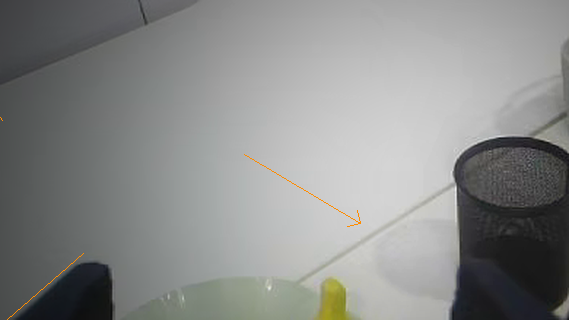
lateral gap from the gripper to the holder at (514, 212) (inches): right: 6.2
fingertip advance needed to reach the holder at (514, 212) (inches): 12.6
